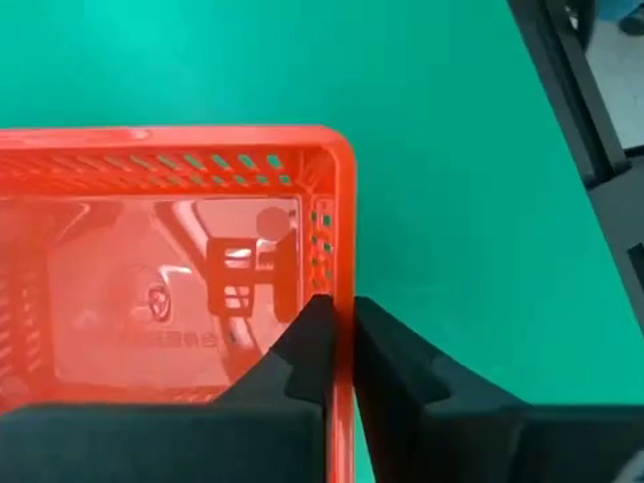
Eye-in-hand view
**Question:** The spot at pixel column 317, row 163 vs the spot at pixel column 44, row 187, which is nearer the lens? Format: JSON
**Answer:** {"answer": "spot at pixel column 317, row 163"}

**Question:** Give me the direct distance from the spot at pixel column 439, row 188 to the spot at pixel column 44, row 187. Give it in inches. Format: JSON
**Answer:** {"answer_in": 5.8}

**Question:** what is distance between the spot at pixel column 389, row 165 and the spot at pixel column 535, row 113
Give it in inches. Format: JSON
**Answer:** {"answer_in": 2.3}

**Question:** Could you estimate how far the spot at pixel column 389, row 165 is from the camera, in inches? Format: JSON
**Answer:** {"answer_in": 6.7}

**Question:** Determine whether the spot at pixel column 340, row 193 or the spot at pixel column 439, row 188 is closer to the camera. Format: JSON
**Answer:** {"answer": "spot at pixel column 340, row 193"}

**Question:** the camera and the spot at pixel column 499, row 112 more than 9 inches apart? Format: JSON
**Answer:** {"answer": false}

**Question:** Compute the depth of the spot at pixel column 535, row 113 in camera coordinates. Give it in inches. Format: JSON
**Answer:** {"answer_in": 6.6}

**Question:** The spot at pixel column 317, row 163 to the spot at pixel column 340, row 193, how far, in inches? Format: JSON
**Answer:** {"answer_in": 0.8}

